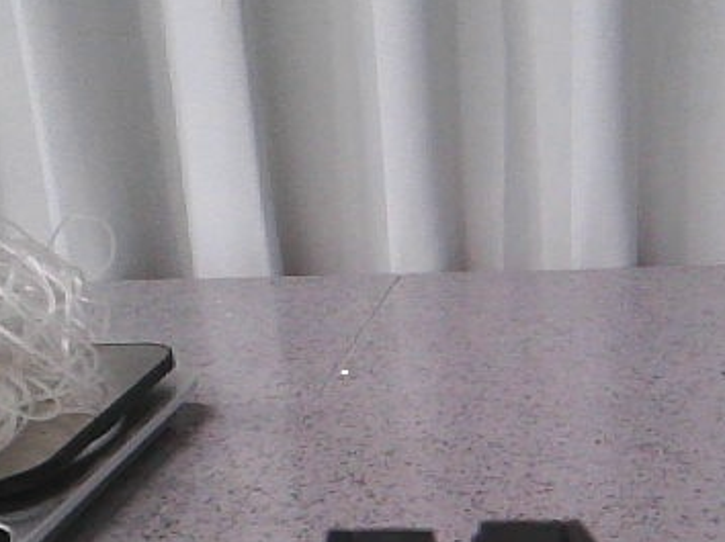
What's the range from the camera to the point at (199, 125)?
About 742 millimetres from the camera.

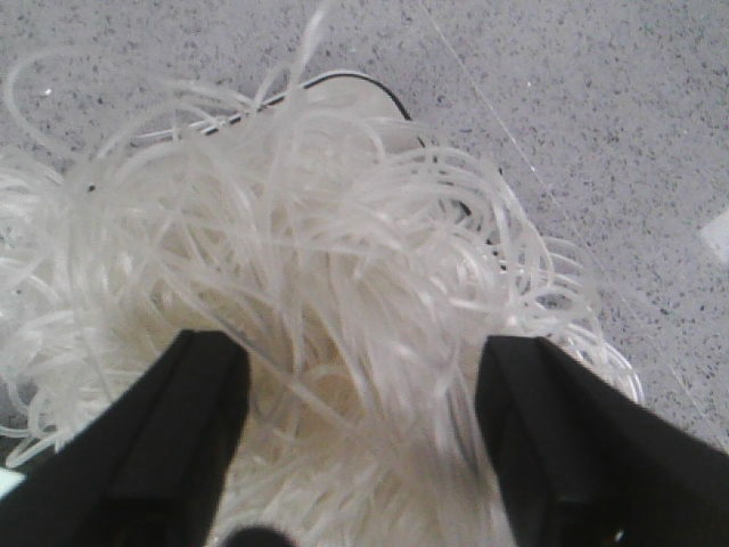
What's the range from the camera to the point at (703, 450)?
About 74 millimetres from the camera.

